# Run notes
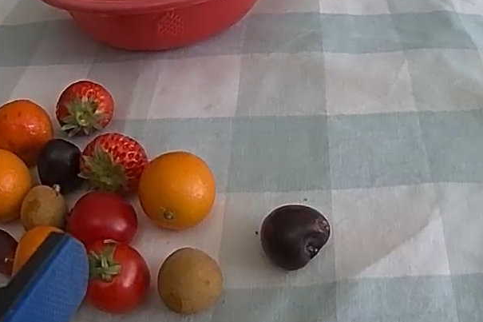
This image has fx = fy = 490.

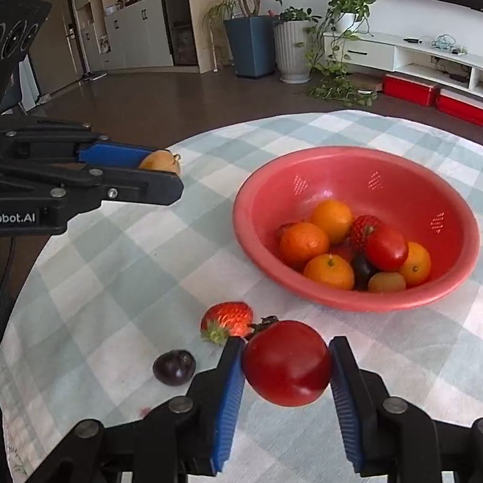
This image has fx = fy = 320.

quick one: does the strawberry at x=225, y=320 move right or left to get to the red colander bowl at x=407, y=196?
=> right
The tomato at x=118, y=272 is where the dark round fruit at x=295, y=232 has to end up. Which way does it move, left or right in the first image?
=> left
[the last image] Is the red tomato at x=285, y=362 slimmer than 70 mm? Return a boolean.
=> true
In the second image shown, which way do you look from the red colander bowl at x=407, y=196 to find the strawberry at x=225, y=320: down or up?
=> down
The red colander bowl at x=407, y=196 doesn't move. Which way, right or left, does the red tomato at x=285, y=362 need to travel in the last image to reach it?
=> right
